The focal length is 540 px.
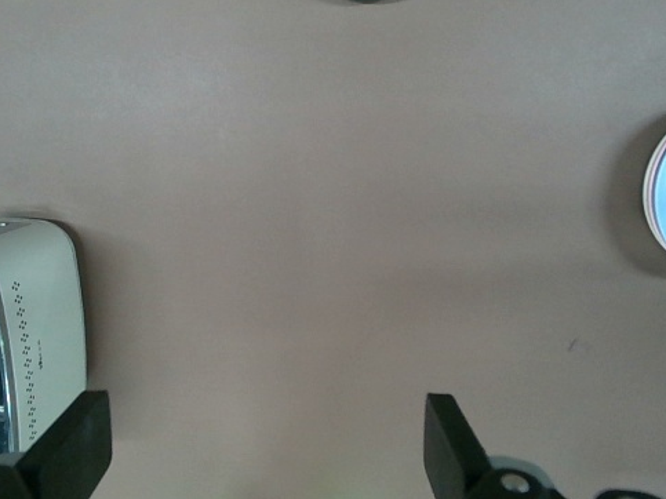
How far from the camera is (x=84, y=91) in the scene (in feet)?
1.95

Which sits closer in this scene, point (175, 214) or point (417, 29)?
point (417, 29)

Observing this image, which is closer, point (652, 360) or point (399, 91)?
point (399, 91)

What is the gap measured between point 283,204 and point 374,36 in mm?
216

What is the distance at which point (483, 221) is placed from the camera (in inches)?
25.03

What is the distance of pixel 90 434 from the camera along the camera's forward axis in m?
0.14

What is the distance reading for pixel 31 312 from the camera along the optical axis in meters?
0.52

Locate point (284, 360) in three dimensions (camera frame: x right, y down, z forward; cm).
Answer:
(-6.1, 13.7, 66.9)

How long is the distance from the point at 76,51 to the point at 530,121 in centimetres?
52.5

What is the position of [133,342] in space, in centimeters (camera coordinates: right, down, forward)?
(-25.1, 11.7, 66.1)

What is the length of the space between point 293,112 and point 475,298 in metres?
0.31

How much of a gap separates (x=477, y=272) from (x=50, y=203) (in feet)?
1.71

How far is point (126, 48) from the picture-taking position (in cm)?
58.6

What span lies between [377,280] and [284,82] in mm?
256

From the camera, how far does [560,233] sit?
0.64 m

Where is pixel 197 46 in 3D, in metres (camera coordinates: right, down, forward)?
(-0.153, -0.231, 0.587)

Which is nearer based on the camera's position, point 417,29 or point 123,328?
point 417,29

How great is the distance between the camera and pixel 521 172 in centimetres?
62.5

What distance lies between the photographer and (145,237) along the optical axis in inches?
24.91

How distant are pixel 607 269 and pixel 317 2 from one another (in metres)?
0.46

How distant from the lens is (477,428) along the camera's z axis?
27.21 inches
